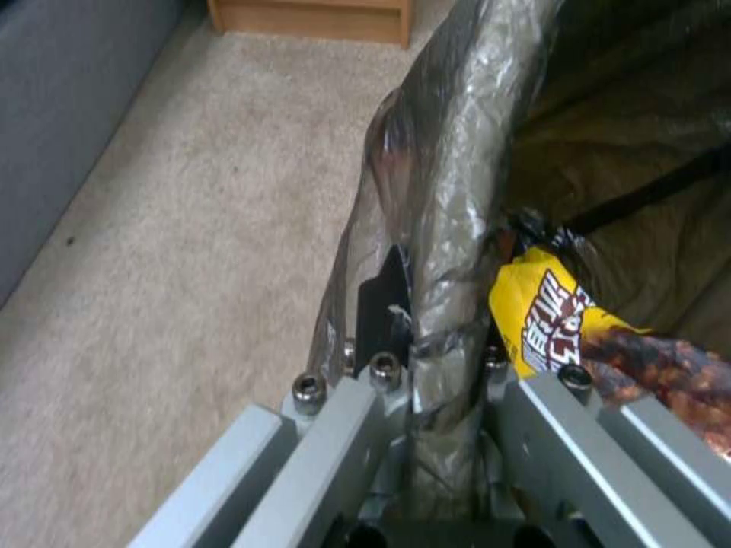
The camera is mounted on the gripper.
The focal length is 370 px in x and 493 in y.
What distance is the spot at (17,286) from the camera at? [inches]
around 19.2 in
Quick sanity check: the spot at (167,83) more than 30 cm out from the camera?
yes
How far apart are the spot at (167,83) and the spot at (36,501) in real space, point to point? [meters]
around 0.541 m
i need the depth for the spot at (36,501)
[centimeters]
around 37.1 cm
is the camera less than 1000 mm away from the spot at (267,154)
yes
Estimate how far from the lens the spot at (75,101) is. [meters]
around 0.532 m
